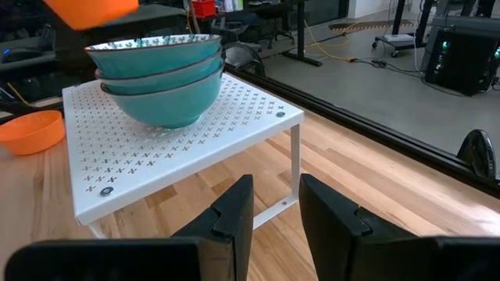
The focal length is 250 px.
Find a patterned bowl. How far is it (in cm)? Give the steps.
Position in the image: (170, 79)
Endpoints: (105, 84), (219, 65)
Span in pixels = sqrt((219 - 105)^2 + (84 - 65)^2) = 116 px
Physical span ≈ 9.9 cm
Depth = focal length * physical span / span in pixels = 250 * 9.9 / 116 = 21.3 cm
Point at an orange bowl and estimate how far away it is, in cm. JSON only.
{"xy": [41, 133], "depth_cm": 49.6}
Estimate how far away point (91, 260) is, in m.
0.034
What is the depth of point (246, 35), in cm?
351.7
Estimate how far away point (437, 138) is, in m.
1.778
